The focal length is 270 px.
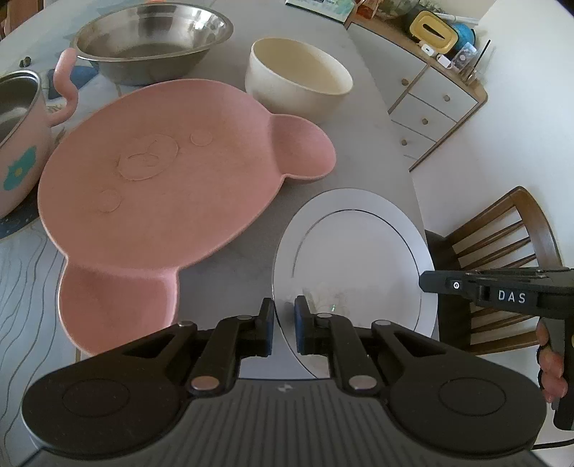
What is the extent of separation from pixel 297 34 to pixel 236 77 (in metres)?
0.24

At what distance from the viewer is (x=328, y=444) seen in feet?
0.13

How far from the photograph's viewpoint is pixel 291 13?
45.3 centimetres

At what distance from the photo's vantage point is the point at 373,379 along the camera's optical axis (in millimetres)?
59

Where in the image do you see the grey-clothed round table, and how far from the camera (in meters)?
(363, 119), 0.328 meters

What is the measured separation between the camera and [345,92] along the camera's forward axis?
0.23 m

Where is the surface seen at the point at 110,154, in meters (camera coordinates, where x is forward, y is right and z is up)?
(0.176, -0.140, 0.068)

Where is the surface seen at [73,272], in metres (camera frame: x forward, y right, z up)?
(0.120, -0.123, -0.019)

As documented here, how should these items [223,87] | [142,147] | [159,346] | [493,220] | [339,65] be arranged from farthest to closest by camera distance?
[493,220] → [339,65] → [223,87] → [142,147] → [159,346]

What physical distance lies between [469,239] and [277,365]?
0.85 metres

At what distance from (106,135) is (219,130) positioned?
9.9 cm

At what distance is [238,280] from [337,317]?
0.10 metres

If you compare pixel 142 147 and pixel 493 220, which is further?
pixel 493 220

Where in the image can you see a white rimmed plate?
[358,251]

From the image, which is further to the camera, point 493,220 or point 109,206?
point 493,220

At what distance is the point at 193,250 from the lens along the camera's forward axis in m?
0.15

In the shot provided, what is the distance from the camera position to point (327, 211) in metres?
0.19

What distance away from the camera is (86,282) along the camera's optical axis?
12.6 centimetres

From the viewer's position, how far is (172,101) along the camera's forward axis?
0.660 feet
